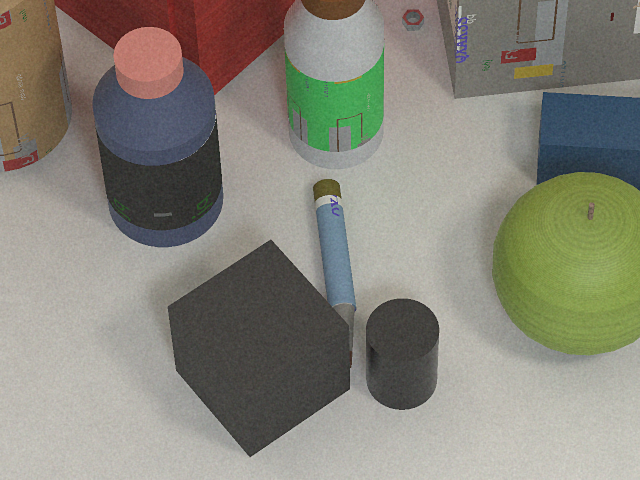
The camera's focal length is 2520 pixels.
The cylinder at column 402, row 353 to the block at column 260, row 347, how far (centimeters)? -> 6.3
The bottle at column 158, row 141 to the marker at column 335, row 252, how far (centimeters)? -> 10.6
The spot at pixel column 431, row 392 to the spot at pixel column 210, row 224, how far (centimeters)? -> 13.8
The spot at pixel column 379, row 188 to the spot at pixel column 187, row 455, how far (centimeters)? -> 16.8
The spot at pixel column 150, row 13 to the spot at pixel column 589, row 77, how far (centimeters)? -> 21.7
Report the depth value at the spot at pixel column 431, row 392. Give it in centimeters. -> 114.1
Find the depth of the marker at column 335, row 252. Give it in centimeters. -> 117.1
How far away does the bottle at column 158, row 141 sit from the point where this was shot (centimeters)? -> 112.1
